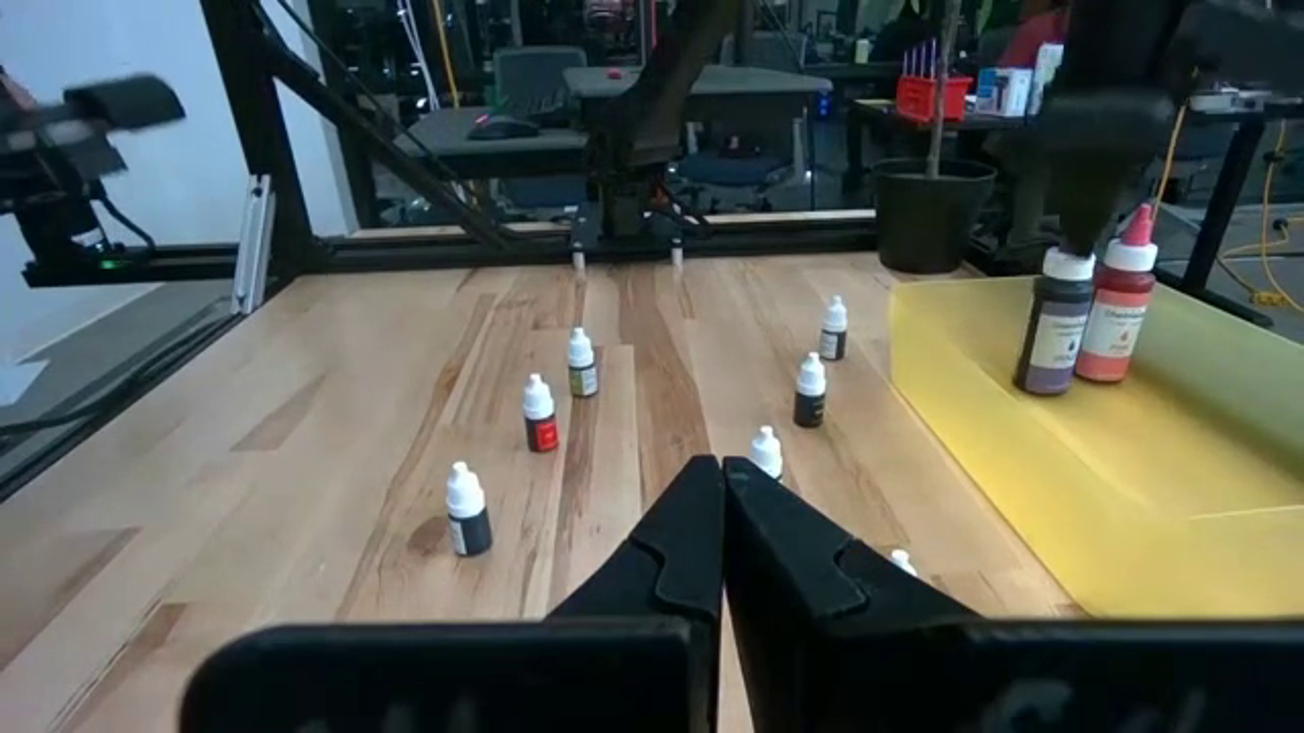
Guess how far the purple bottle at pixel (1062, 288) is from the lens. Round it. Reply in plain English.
Looking through the camera, the purple bottle at pixel (1062, 288) is about 17in away.

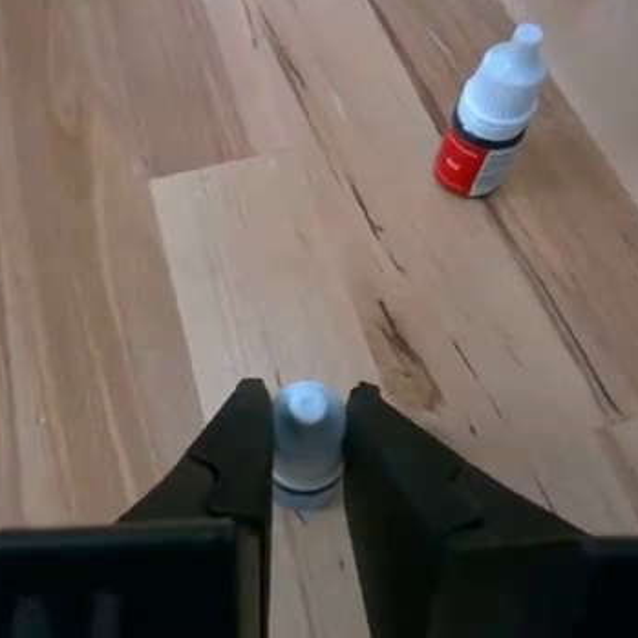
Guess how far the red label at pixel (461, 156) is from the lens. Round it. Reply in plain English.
Looking through the camera, the red label at pixel (461, 156) is about 6in away.

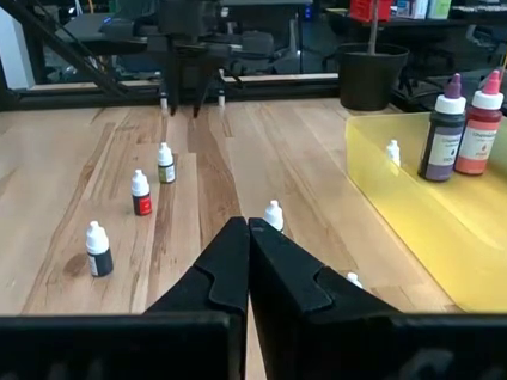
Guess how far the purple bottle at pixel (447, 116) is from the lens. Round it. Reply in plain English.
Looking through the camera, the purple bottle at pixel (447, 116) is about 16in away.

